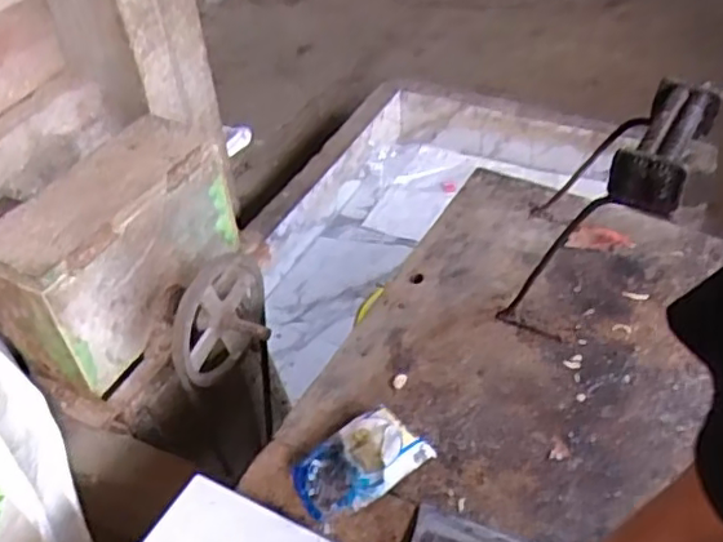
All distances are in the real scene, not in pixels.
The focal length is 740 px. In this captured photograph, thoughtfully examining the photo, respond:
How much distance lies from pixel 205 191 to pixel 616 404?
69.3cm

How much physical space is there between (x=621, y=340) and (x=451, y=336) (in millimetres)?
198

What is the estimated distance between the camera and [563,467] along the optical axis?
0.734 meters

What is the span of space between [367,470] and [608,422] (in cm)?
26.1

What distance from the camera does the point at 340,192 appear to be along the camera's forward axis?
7.667ft

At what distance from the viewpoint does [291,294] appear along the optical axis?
2148mm

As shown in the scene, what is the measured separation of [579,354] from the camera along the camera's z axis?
0.836 meters

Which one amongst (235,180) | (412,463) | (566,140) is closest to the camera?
(412,463)

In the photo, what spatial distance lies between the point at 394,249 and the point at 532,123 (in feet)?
2.046

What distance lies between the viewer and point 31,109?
6.216 ft

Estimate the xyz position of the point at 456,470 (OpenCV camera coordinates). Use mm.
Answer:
(97, 203, 746)

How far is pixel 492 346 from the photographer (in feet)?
2.810

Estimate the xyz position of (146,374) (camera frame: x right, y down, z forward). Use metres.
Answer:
(-0.314, 0.152, 1.103)

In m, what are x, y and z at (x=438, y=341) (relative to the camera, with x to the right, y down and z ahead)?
(0.091, 0.083, 0.870)

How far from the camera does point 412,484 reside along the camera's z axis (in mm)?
736

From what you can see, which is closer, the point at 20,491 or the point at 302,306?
the point at 20,491

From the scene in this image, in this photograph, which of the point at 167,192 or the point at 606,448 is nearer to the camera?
the point at 606,448

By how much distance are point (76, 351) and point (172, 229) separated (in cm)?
22.5

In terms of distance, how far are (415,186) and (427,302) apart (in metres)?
1.546

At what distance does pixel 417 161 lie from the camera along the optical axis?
2483 mm

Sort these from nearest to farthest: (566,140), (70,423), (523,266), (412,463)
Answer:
(412,463) < (523,266) < (70,423) < (566,140)

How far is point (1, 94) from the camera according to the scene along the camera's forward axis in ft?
6.131

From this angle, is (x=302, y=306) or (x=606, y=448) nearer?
(x=606, y=448)
